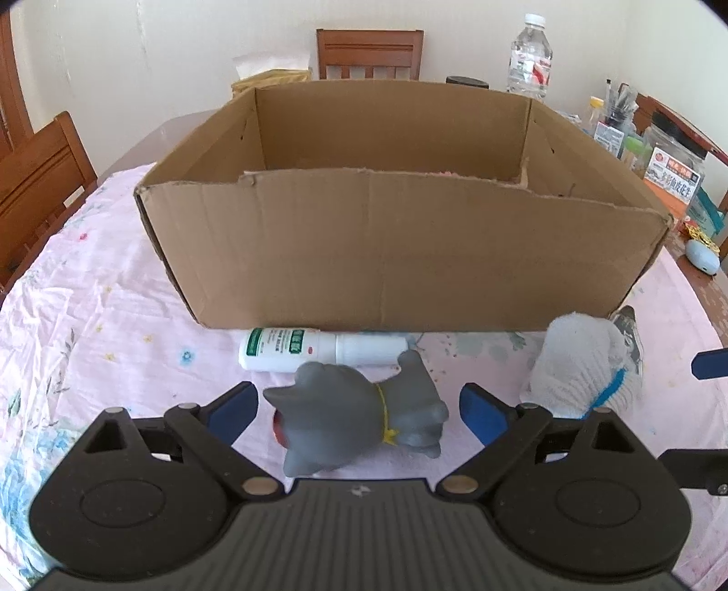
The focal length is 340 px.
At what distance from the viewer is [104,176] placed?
412 mm

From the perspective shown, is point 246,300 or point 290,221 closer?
point 290,221

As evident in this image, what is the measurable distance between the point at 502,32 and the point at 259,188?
1.400 meters

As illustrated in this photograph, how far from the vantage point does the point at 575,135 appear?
214mm

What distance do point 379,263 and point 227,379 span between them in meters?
0.111

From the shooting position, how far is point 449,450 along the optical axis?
0.159 m

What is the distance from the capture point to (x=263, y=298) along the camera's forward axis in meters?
0.183

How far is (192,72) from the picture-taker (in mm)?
1030

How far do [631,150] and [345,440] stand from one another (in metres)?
0.565

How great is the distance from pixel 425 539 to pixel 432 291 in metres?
0.141

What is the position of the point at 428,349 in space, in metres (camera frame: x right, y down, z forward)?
(0.041, 0.026, 0.201)

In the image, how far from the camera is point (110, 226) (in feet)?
0.966

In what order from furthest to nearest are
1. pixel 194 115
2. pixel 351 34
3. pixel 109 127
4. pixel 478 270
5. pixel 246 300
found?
pixel 109 127, pixel 351 34, pixel 194 115, pixel 246 300, pixel 478 270

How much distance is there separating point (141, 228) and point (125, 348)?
154mm

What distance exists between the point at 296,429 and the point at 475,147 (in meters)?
0.326

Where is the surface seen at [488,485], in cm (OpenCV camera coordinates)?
(2.5, 3.6, 5.7)

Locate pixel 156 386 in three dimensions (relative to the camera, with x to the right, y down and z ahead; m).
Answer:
(-0.127, 0.050, 0.180)

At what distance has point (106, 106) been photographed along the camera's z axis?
105.7cm

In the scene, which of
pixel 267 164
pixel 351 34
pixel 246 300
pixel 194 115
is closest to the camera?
pixel 246 300

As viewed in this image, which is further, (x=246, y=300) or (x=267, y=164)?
(x=267, y=164)

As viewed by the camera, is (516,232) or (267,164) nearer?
(516,232)

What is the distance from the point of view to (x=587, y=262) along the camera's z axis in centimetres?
15.2

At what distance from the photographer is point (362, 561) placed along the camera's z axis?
39 millimetres
